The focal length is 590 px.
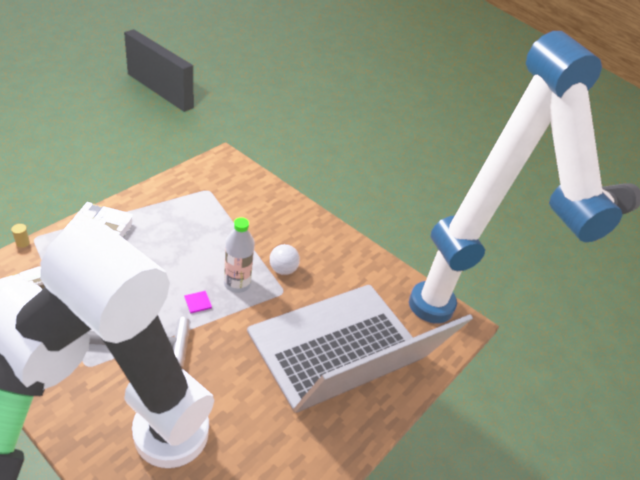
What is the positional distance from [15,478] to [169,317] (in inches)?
20.14

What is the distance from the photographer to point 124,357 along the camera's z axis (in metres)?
0.73

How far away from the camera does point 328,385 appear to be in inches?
38.61

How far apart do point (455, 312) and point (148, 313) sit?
2.708ft

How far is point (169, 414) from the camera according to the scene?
881 millimetres

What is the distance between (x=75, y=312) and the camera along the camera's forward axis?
0.63 metres

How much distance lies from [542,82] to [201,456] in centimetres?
82.6

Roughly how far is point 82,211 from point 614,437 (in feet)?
5.67

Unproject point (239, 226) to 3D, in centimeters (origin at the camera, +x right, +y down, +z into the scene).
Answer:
(-15.9, -2.7, 115.9)

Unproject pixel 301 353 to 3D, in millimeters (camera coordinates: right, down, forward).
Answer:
(-37, 223, 1162)

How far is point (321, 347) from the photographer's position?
1181 millimetres

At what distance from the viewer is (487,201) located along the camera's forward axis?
1.09m

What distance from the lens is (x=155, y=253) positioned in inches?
51.80

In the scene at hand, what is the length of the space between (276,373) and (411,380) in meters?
0.27

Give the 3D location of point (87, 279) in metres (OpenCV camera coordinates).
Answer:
(-0.242, 0.041, 0.603)

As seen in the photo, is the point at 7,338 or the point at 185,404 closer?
the point at 7,338

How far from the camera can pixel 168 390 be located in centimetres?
83.7

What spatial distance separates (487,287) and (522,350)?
0.30 meters

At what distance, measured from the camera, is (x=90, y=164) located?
253.0 cm
